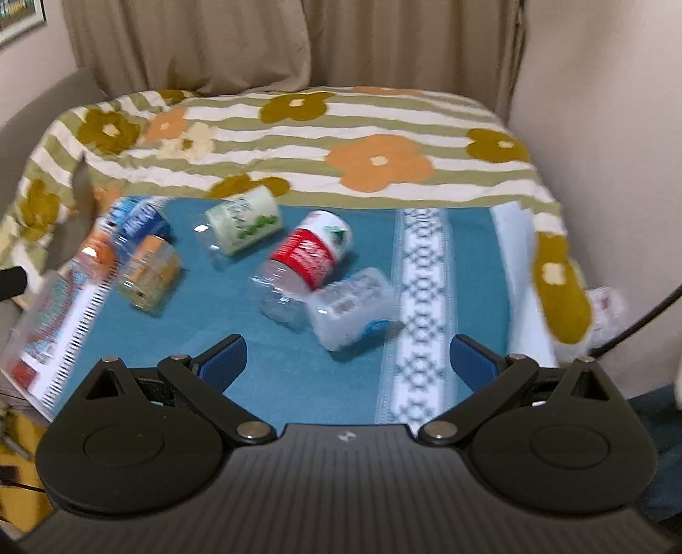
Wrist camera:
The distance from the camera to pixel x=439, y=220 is 16.6 inches.
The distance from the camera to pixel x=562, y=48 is 26.4 inches.
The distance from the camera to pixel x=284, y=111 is 40.1 inches.
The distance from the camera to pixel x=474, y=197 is 27.1 inches.
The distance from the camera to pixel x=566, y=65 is 26.7 inches.
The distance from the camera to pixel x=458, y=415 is 2.4 inches.
